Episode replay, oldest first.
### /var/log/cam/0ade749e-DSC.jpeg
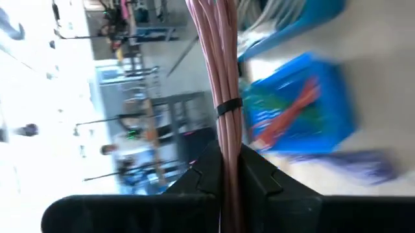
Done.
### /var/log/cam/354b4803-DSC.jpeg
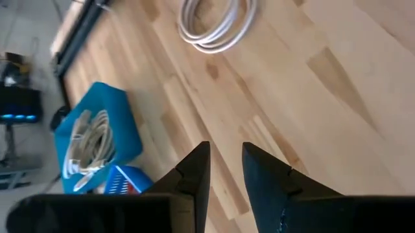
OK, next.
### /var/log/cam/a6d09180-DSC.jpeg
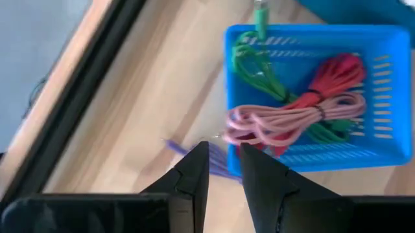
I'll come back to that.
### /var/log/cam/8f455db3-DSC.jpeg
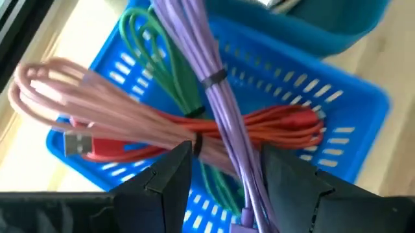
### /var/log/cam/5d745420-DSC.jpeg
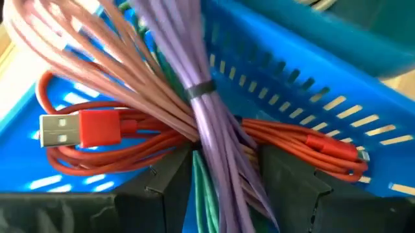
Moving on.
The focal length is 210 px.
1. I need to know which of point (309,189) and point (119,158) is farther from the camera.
Point (119,158).
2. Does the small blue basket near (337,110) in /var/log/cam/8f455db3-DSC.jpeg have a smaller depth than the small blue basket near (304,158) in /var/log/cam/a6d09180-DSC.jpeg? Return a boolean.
True
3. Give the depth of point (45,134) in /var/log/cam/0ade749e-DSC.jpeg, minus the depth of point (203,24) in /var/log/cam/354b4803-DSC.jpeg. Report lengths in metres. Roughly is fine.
2.8 m.
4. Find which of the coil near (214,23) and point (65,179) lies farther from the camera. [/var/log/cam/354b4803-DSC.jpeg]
Point (65,179).
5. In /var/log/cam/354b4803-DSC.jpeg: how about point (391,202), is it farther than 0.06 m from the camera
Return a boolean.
False
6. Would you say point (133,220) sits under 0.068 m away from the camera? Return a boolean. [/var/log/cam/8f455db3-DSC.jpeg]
True
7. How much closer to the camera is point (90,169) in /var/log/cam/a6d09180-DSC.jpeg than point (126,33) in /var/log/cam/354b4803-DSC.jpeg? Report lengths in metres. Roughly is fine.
0.3 m.
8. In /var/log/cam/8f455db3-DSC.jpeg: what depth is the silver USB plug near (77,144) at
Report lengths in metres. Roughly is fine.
0.1 m.
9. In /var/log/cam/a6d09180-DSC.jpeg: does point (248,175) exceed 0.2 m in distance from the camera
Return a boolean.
False
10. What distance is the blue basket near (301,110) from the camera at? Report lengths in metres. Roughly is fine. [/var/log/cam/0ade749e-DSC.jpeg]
0.3 m.
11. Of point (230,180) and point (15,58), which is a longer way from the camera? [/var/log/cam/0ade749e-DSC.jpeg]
Point (15,58).
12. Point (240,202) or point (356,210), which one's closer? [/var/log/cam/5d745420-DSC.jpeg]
Point (356,210).
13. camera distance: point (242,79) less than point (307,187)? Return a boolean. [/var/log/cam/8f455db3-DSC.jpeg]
False
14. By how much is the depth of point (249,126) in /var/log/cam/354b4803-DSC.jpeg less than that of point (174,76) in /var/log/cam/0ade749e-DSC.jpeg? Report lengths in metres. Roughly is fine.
3.7 m.
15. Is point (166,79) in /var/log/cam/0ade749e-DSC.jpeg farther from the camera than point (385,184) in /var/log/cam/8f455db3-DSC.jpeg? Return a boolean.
True
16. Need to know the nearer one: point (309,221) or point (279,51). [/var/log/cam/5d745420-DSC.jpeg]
Point (309,221).
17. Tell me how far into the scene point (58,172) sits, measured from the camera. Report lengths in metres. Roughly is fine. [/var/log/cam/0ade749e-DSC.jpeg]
3.2 m.
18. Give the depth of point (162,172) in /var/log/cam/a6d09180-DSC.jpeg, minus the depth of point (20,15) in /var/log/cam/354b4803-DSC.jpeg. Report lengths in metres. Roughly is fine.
-3.3 m.
